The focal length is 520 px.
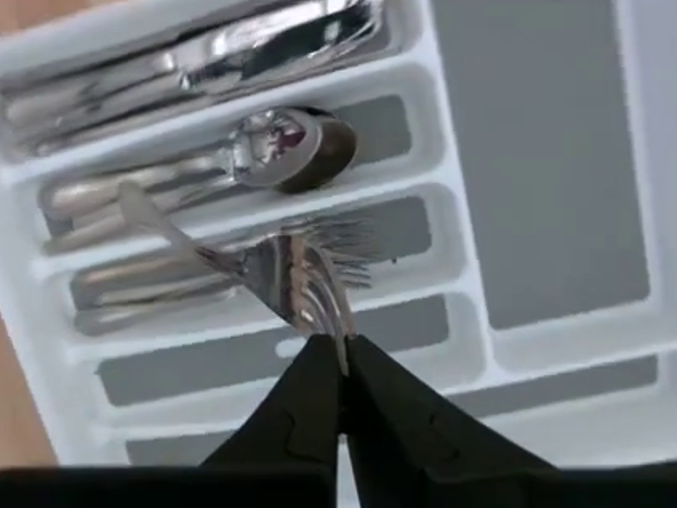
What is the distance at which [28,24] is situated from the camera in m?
0.290

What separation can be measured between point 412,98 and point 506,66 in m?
0.057

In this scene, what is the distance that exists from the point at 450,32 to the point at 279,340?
0.674 feet

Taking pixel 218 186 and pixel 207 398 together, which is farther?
pixel 207 398

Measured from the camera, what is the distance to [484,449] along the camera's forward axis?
64mm

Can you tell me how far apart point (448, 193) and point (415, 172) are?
0.066 feet

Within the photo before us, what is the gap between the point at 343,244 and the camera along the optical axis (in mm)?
296

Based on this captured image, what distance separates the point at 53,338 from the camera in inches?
11.88

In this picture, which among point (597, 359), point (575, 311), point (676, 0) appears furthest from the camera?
point (575, 311)

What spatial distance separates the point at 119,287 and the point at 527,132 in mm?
259

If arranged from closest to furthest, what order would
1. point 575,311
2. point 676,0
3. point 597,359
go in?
point 676,0
point 597,359
point 575,311

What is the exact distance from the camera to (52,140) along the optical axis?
11.19 inches

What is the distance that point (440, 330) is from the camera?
305mm

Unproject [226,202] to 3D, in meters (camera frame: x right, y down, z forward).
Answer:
(-0.064, -0.029, 0.289)

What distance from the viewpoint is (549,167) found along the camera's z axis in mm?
312

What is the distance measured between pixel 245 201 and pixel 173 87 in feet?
0.244

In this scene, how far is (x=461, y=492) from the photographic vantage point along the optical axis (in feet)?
0.165

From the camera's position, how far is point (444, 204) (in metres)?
0.283

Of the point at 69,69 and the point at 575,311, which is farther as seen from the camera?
the point at 575,311

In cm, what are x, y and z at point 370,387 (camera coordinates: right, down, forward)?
(0.5, 2.1, 8.1)

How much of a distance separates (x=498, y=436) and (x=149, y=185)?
0.267 meters

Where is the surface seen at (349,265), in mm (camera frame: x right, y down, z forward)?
(5, 7, 296)

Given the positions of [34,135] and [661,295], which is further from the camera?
[661,295]
